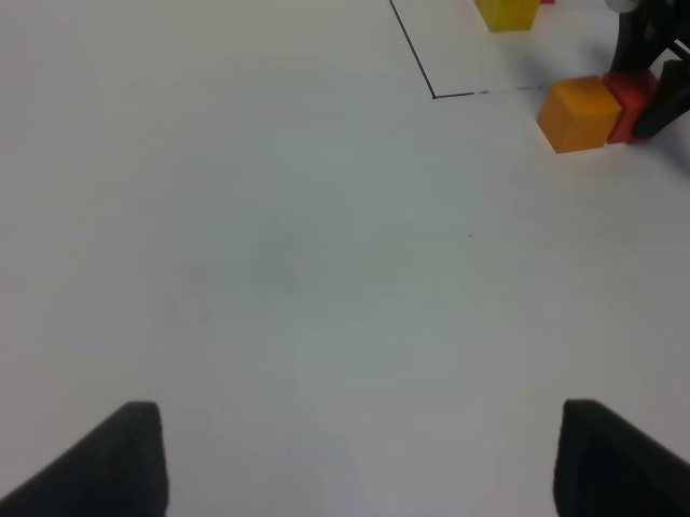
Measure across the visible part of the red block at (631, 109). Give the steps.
Actual size: about 5.3 cm
Endpoints: (629, 72), (633, 142)
Apparent size = sqrt((633 - 629)^2 + (142 - 72)^2) = 70 px
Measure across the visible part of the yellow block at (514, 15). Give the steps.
Actual size: about 4.6 cm
Endpoints: (482, 15), (535, 15)
Apparent size = 535 - 482 = 53 px
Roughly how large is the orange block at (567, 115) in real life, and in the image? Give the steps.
Actual size: about 6.2 cm
Endpoints: (538, 120), (621, 108)
Apparent size = sqrt((621 - 538)^2 + (120 - 108)^2) = 84 px
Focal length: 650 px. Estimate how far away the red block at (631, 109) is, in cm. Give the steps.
Depth = focal length * actual size / apparent size = 650 * 5.3 / 70 = 49.2 cm
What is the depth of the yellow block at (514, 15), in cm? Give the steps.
Depth = focal length * actual size / apparent size = 650 * 4.6 / 53 = 56.4 cm
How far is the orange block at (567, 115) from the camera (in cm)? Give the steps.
Depth = focal length * actual size / apparent size = 650 * 6.2 / 84 = 48.0 cm
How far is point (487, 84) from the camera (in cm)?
55.2
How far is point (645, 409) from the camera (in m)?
0.38
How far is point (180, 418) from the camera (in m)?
0.37
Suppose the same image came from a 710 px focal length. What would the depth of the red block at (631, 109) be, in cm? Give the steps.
Depth = focal length * actual size / apparent size = 710 * 5.3 / 70 = 53.8 cm
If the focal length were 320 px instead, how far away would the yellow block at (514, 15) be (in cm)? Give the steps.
Depth = focal length * actual size / apparent size = 320 * 4.6 / 53 = 27.8 cm
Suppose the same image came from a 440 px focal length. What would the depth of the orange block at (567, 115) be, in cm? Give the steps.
Depth = focal length * actual size / apparent size = 440 * 6.2 / 84 = 32.5 cm
